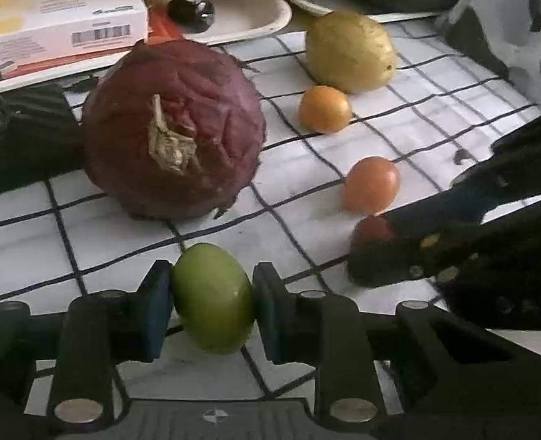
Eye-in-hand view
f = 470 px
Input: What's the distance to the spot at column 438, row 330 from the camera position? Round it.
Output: 9 cm
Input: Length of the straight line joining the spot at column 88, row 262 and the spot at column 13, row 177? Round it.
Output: 7 cm
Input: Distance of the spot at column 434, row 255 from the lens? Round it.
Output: 15 cm
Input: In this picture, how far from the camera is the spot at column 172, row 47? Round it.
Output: 17 cm
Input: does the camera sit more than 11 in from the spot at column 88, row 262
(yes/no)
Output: no
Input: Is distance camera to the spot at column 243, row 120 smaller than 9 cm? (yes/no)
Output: no
